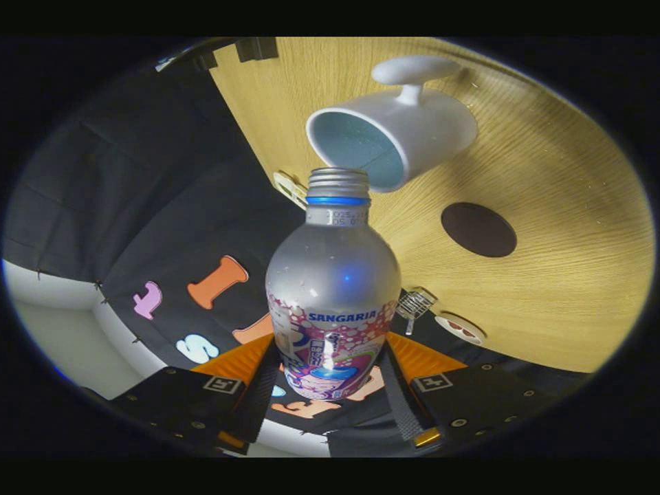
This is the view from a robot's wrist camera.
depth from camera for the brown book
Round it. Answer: I can't see the brown book here.
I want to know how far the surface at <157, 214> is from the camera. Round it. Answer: Estimated at 26 inches.
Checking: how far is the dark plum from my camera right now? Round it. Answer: I can't find the dark plum in this picture.
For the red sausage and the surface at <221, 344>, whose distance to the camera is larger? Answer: I can't see the red sausage here.
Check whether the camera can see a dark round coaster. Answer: Yes
